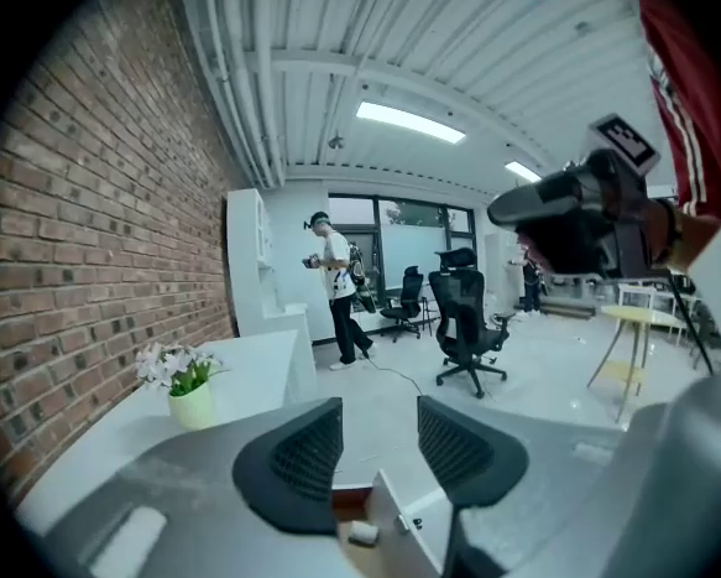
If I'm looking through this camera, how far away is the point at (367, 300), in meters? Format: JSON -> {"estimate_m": 2.008}
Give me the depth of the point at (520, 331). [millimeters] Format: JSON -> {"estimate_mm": 2187}
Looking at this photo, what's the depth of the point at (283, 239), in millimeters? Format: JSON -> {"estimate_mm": 2629}
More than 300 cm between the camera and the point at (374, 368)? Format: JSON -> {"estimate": false}
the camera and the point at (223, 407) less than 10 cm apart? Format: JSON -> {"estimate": false}
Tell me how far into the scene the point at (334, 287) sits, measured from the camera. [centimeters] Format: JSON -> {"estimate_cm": 186.7}
